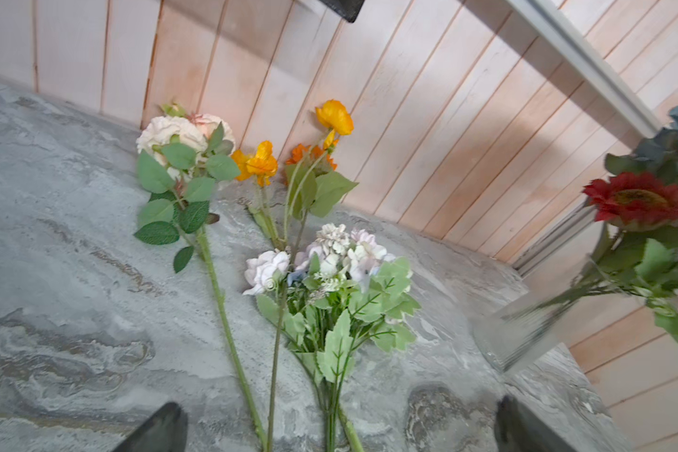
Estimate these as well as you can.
Seen from the wrist camera, if the red bloom were carried over to a box held by the gripper, which way would the red bloom move, left or right?
Left.
If the red bloom were slid straight up to the top edge of the photo, would it still be in the left half?
No.
